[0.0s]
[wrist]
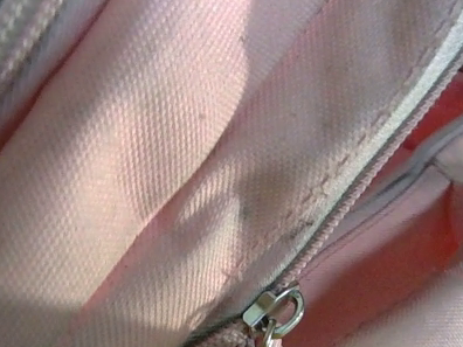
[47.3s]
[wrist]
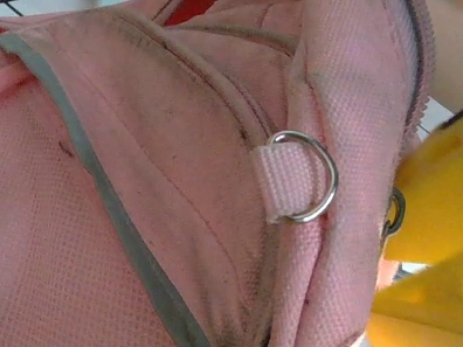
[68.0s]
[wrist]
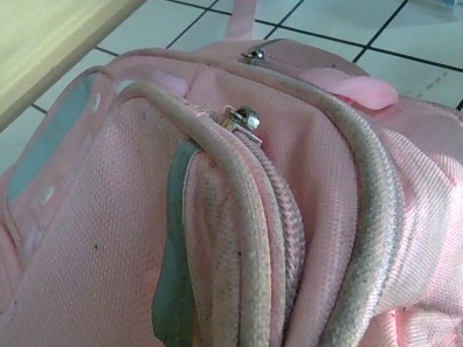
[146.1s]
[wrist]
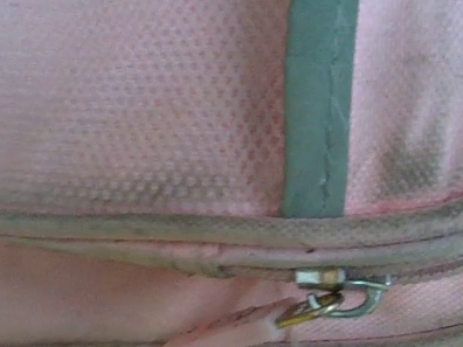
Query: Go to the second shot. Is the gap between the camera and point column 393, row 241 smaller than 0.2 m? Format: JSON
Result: {"answer": true}
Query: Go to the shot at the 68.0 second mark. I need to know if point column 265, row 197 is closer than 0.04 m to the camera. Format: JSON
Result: {"answer": false}
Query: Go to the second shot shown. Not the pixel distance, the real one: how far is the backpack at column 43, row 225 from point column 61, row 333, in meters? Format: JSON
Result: {"answer_m": 0.046}
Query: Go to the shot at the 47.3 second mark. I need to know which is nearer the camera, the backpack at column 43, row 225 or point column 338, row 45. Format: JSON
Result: {"answer": "point column 338, row 45"}
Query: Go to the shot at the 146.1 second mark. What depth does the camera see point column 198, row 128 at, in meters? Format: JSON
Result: {"answer_m": 0.085}
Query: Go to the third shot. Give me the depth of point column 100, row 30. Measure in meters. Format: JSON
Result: {"answer_m": 0.578}
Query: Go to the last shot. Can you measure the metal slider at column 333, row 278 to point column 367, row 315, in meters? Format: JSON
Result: {"answer_m": 0.015}
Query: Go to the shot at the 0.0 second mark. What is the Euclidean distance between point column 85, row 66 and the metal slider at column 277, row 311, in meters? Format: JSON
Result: {"answer_m": 0.054}
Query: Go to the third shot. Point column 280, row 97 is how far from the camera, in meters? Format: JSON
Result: {"answer_m": 0.112}
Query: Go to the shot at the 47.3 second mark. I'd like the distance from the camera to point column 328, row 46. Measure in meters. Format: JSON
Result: {"answer_m": 0.086}
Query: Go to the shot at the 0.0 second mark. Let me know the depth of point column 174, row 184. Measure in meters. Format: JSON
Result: {"answer_m": 0.073}
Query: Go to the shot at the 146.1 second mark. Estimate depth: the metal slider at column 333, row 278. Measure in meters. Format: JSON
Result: {"answer_m": 0.078}
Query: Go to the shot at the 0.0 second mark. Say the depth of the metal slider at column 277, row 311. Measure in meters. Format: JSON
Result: {"answer_m": 0.085}
